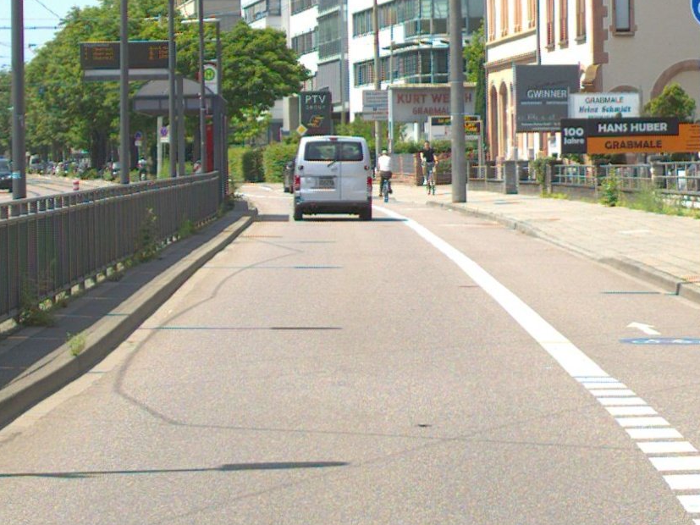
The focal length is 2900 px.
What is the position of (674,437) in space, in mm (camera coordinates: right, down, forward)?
(1590, 851, 14214)

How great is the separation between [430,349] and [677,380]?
12.0 ft

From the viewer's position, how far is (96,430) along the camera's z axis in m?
15.3

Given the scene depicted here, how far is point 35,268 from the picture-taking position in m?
21.7

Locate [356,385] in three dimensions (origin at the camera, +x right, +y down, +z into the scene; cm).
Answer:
(5, 76, 1821)

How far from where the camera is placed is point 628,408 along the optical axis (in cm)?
1603

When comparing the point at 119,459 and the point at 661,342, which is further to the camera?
the point at 661,342

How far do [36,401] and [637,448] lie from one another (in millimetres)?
3790

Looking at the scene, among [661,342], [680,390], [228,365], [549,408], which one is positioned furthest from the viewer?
[661,342]

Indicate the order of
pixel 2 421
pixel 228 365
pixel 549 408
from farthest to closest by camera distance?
pixel 228 365 → pixel 549 408 → pixel 2 421

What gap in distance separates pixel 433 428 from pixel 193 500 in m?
3.12

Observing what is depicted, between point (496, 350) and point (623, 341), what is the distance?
5.26ft

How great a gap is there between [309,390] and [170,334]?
5.64 m

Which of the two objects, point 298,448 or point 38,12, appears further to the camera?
point 38,12

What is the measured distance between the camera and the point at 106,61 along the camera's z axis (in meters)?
49.1

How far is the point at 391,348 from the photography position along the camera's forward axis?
2189cm

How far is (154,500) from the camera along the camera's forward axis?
12.3 meters

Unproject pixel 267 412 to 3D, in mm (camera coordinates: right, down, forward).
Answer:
(-460, 827, 16159)

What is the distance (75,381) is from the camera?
1764cm

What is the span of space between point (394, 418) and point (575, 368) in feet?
14.9

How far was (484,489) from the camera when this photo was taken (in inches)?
487

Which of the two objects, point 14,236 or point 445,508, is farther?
point 14,236

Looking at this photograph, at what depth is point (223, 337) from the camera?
2312cm
